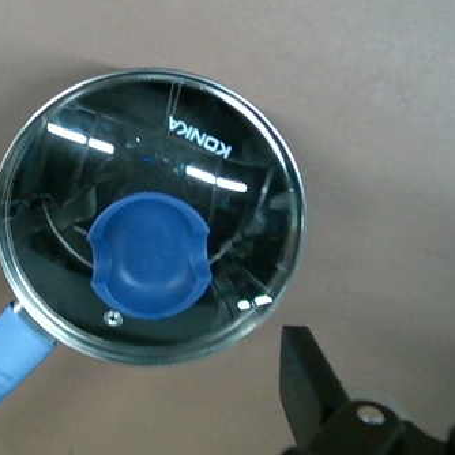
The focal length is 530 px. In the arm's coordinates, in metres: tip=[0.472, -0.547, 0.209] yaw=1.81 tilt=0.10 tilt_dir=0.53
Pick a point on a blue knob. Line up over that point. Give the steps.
Blue knob: at (147, 239)
Going straight down, the gripper lands at: (132, 255)
Gap right in the picture ≈ 0.008 m
Gap up in the picture ≈ 0.008 m
Picture right, in the arm's axes = (cos(yaw), sin(yaw)) = (cos(1.81), sin(1.81)) = (-0.237, 0.972)
Picture up, in the arm's axes = (-sin(yaw), cos(yaw)) = (-0.972, -0.237)
Move = gap right * picture right + gap up * picture up = 0.008 * (-0.237, 0.972) + 0.008 * (-0.972, -0.237) = (-0.010, 0.006) m
Goal = tip + move = (0.472, -0.547) + (-0.010, 0.006) = (0.462, -0.541) m
Distance to move = sqrt((-0.010)^2 + 0.006^2) = 0.012 m
Lined up before moving (within 0.02 m)? 0.012 < 0.02, so yes
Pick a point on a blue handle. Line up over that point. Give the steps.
Blue handle: at (11, 348)
Going straight down, the gripper lands at: (132, 255)
Gap right in the picture ≈ -0.074 m
Gap up in the picture ≈ -0.074 m
Picture right, in the arm's axes = (cos(yaw), sin(yaw)) = (cos(1.81), sin(1.81)) = (-0.237, 0.972)
Picture up, in the arm's axes = (-sin(yaw), cos(yaw)) = (-0.972, -0.237)
Move = gap right * picture right + gap up * picture up = -0.074 * (-0.237, 0.972) + (-0.074) * (-0.972, -0.237) = (0.089, -0.054) m
Goal = tip + move = (0.472, -0.547) + (0.089, -0.054) = (0.561, -0.601) m
Distance to move = sqrt(0.089^2 + (-0.054)^2) = 0.104 m
Lined up before moving (within 0.02 m)? 0.104 >= 0.02, so no
